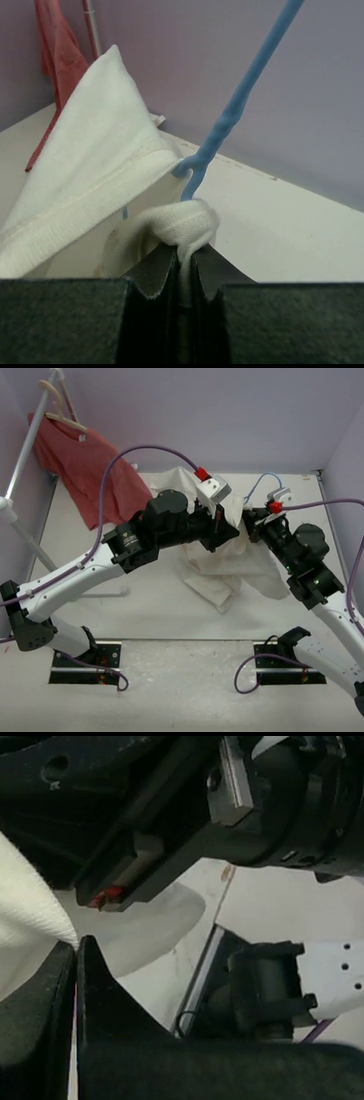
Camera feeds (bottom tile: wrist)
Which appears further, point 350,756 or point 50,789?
point 350,756

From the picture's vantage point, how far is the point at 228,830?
0.449ft

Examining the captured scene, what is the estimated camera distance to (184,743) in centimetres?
12.1

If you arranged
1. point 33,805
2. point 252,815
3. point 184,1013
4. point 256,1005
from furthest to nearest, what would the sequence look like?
point 184,1013 > point 256,1005 > point 33,805 > point 252,815

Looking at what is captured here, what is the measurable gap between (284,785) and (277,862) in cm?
3.4

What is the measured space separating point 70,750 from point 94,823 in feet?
0.11

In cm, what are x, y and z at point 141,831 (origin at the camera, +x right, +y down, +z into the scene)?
(-1.3, -2.7, 15.7)

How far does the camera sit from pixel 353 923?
2.427 feet

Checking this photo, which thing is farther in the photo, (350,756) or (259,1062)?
(350,756)

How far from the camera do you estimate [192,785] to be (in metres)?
0.14

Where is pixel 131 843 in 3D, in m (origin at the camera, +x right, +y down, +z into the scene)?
(-0.016, -0.023, 0.156)

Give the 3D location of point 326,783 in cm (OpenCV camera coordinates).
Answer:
(4.7, -4.5, 17.2)

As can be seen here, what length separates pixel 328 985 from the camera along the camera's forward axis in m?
0.45

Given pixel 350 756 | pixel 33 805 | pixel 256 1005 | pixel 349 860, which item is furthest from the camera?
pixel 256 1005

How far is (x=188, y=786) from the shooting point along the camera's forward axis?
141mm

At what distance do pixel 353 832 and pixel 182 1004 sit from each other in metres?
0.42

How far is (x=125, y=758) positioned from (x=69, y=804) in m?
0.04

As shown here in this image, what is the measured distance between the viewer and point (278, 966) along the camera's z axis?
47.0 cm

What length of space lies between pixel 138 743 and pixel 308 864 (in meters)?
0.10

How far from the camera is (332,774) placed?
0.565 ft

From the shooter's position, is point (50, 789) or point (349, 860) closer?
point (50, 789)

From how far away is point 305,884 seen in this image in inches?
28.77

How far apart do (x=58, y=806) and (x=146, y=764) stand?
3.9cm
